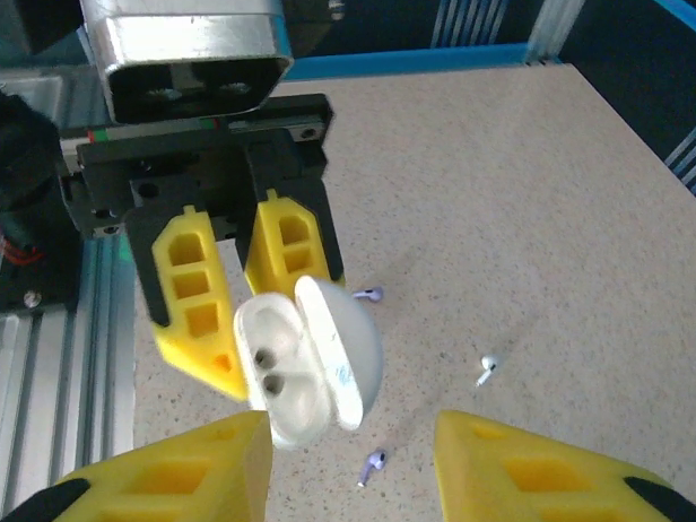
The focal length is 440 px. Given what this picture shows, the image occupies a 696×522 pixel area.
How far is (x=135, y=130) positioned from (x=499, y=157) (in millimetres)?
543

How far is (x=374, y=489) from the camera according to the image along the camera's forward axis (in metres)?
0.349

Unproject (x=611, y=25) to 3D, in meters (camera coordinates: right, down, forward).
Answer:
(0.408, -0.364, 0.684)

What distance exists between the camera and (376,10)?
0.696 metres

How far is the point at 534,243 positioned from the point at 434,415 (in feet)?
0.810

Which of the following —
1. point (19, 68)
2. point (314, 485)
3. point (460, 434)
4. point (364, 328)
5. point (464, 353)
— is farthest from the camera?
point (19, 68)

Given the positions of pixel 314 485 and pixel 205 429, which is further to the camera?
pixel 314 485

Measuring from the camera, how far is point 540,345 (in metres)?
0.438

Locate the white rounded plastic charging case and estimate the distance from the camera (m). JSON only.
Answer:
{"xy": [283, 382], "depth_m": 0.136}

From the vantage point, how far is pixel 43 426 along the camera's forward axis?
1.165 ft

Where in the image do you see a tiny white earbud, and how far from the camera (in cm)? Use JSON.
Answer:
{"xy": [489, 367], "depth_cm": 40.8}

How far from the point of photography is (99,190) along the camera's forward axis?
5.60 inches

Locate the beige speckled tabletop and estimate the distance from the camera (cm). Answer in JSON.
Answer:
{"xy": [514, 162], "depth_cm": 59.9}

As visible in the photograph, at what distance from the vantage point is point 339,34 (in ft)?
2.329

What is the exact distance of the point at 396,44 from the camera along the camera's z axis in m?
0.750

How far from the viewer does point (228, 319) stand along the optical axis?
142mm

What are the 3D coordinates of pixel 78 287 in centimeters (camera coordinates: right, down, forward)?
(-26.4, 2.6, 42.9)

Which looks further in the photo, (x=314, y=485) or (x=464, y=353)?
(x=464, y=353)

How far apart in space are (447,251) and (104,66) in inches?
17.32

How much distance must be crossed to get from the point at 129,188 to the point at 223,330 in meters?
0.057

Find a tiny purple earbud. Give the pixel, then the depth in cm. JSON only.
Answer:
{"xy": [370, 293], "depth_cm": 44.3}
